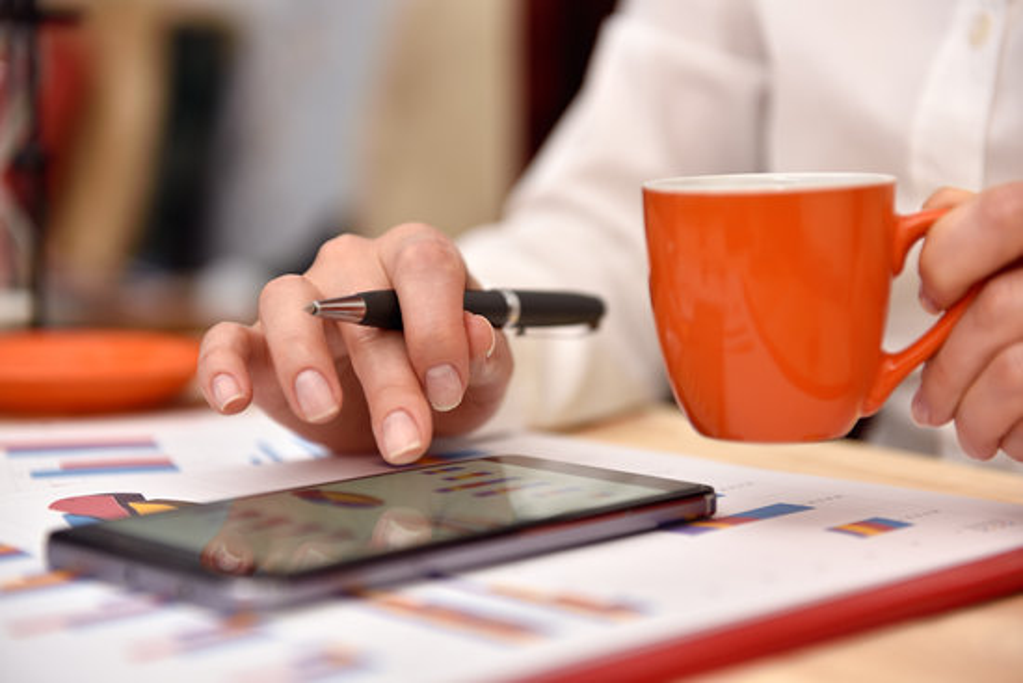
For a two-finger grasp, how wide is the mug handle?
Answer:
24 mm
Jaw opening for the orange ceramic mug seen at <782, 300>?
Answer:
88 mm
What's the range from the camera to the mug rim?
Answer:
570 mm
